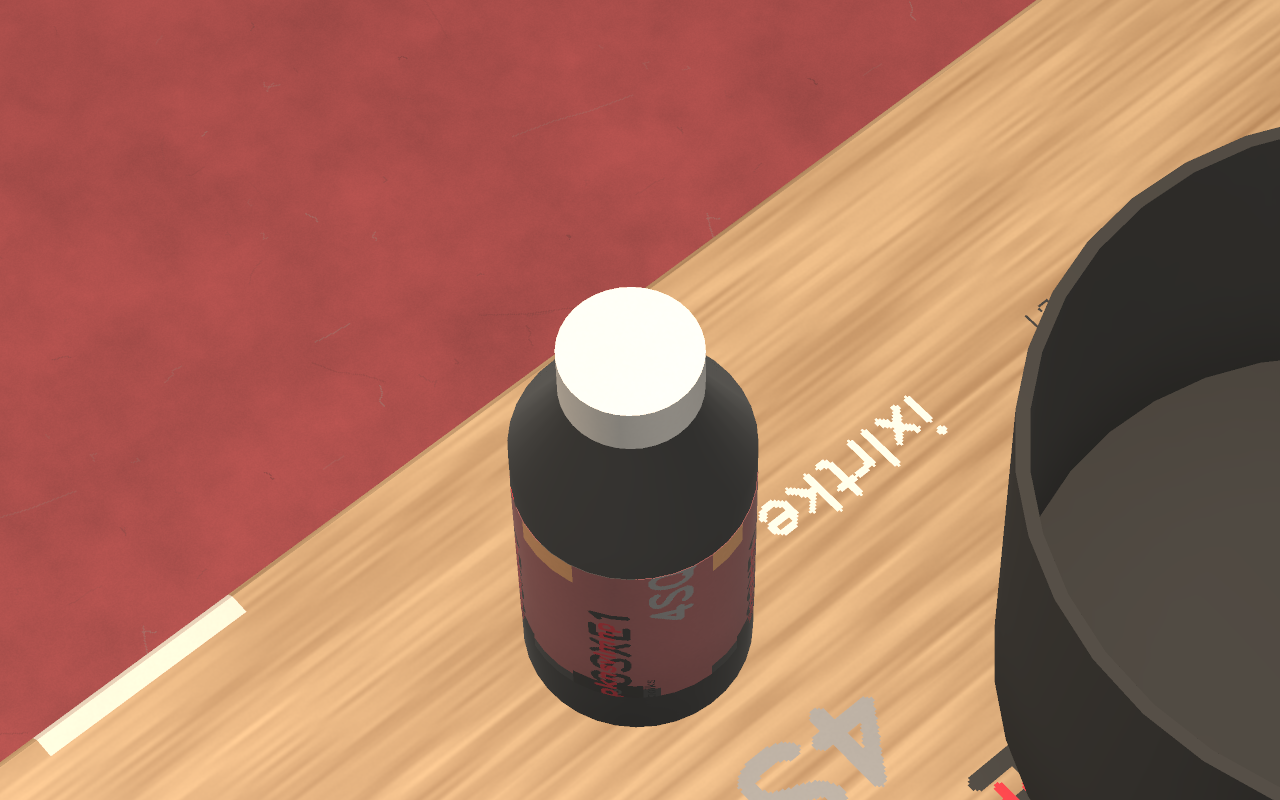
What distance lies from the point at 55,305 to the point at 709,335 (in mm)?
949

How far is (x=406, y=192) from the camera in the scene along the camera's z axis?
178.8 centimetres

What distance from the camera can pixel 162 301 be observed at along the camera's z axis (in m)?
1.76

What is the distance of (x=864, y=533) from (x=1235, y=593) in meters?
0.09

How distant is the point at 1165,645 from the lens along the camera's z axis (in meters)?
0.81

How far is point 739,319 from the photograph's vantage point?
0.86m

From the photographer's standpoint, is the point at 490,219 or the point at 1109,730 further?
the point at 490,219

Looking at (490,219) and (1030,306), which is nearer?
(1030,306)

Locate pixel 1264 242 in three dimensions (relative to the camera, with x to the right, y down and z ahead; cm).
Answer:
(13.8, -3.5, 80.2)

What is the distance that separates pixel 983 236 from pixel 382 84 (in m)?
0.98

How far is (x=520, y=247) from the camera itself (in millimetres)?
1770

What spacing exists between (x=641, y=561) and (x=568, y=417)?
3.6cm

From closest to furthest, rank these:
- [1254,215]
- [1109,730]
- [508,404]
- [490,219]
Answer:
1. [1109,730]
2. [1254,215]
3. [508,404]
4. [490,219]

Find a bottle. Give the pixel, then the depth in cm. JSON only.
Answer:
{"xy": [634, 513], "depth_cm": 73.0}

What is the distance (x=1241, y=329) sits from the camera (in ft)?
2.73

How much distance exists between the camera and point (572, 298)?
175.5cm

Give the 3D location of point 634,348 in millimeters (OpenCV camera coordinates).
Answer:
(-1, -10, 717)

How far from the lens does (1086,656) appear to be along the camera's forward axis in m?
0.71
